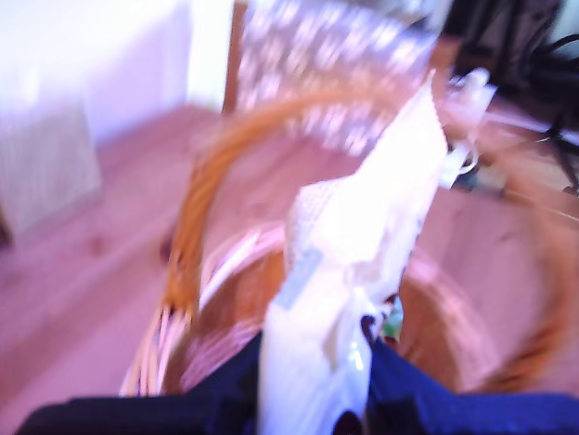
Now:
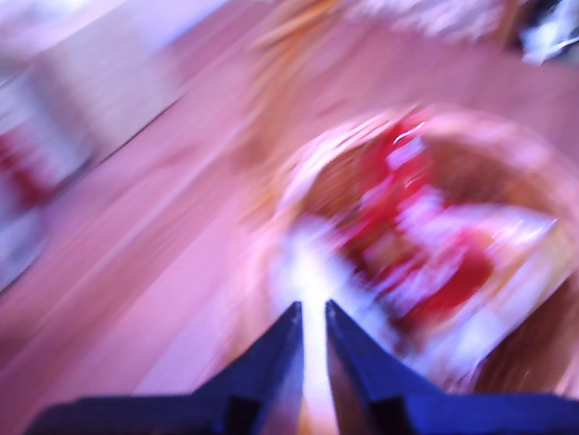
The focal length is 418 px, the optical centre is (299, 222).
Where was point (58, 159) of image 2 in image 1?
out of view
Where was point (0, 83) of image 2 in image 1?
out of view
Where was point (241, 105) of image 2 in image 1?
[170, 204]
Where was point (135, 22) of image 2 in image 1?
[73, 123]
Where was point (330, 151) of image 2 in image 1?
[245, 252]
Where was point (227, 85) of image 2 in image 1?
[159, 184]
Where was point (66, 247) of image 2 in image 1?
out of view
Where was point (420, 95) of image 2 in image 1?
hidden
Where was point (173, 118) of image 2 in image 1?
[99, 211]
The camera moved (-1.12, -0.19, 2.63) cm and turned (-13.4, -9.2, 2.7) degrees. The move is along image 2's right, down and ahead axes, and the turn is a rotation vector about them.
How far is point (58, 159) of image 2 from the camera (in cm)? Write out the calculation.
In image 1: out of view, so can't triangulate
Depth ≈ 39.2 cm
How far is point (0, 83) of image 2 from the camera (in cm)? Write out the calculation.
In image 1: out of view, so can't triangulate
Depth ≈ 32.3 cm
